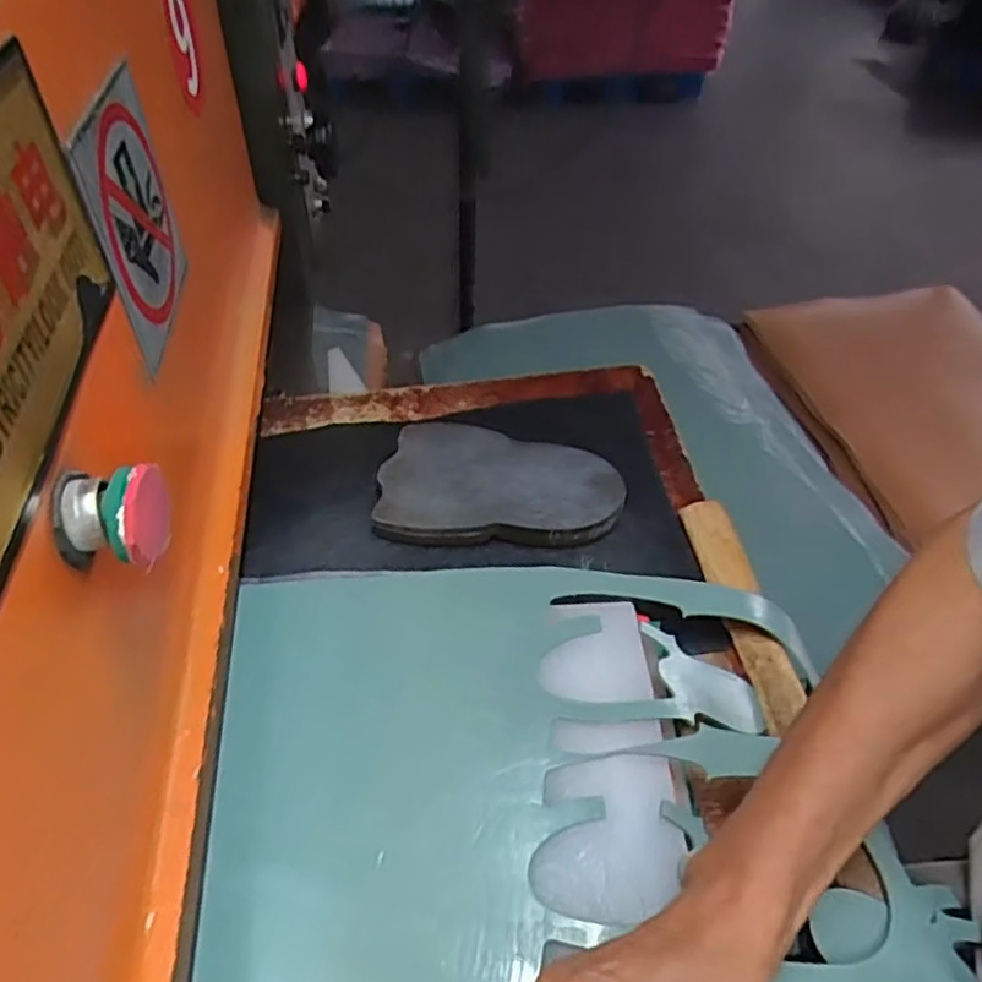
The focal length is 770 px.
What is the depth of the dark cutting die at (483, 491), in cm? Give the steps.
Opposite edges: (377, 483), (625, 483)
Physical span ≈ 21.1 cm
Span in the image = 625 − 377 = 248 px
Depth = focal length × physical span ÷ span in the image = 770 × 21.1 ÷ 248 = 65.5 cm
